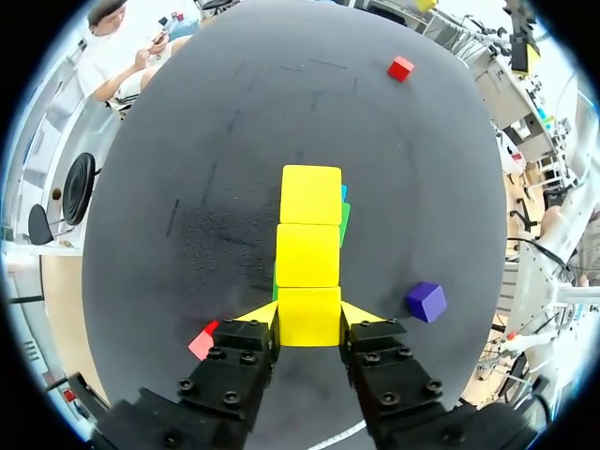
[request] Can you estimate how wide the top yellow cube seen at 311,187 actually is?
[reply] ~0.029 meters
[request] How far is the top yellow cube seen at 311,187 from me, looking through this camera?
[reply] ~0.095 meters
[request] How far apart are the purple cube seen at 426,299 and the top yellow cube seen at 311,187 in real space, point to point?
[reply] ~0.159 meters
